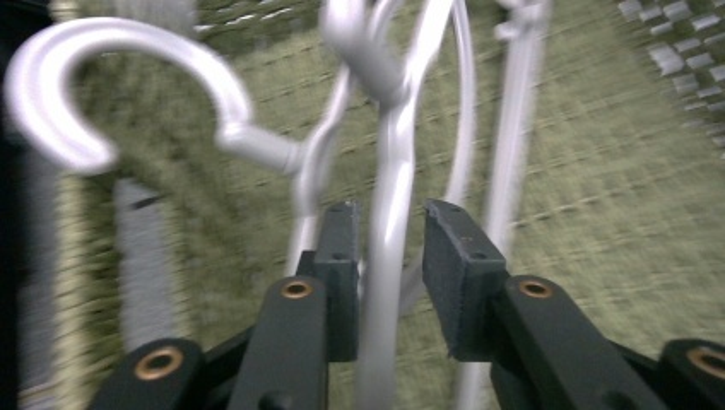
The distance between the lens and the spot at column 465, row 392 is 0.172 metres.
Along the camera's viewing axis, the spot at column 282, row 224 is 0.210 metres out.
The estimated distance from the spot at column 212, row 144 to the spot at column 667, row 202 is 0.241 metres.
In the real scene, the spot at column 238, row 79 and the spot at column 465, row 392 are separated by 0.229 metres, point to point.
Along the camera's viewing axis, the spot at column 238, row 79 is 0.247 metres out.
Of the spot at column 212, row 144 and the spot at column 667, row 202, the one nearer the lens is the spot at column 667, row 202.
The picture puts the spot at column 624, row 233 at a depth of 0.177 metres.
